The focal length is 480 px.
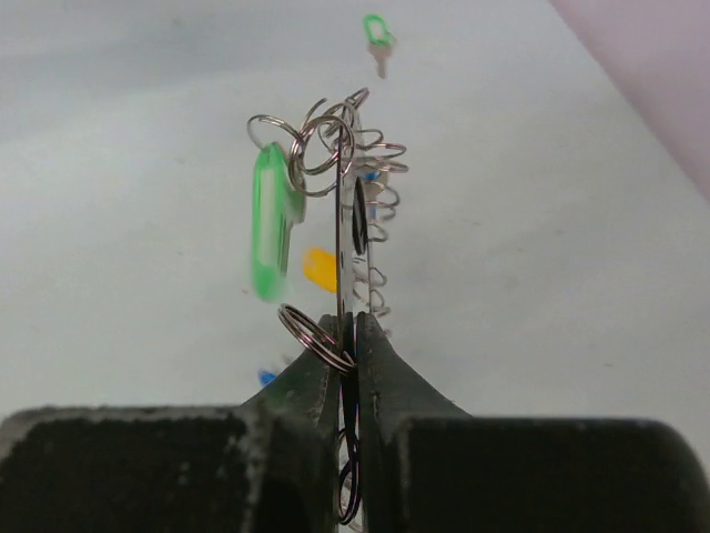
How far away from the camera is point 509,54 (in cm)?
55.8

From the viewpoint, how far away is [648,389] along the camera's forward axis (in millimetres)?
408

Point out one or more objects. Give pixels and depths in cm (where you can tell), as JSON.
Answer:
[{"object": "keyring", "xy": [346, 222]}, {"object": "blue key", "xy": [264, 379]}, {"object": "loose green key", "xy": [377, 29], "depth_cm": 53.4}, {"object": "yellow key", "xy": [320, 270]}]

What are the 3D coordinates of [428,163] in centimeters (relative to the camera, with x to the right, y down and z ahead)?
(7.2, -10.0, 46.8)

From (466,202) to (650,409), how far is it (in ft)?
0.780

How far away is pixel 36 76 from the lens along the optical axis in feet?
1.403

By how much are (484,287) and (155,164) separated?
0.306m

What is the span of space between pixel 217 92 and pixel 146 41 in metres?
0.092

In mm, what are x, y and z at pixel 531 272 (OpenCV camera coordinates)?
(162, 6, 437)

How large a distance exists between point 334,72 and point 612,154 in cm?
31.4

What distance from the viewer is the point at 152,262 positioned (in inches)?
14.75

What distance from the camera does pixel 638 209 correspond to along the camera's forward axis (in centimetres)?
49.3

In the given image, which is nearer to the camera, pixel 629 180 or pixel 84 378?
pixel 84 378

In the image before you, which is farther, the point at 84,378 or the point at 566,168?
the point at 566,168

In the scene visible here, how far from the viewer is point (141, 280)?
36.8 cm

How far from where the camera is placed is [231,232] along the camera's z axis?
0.398 metres

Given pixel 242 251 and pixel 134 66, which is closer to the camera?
pixel 242 251

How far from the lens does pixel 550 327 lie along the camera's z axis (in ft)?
1.366
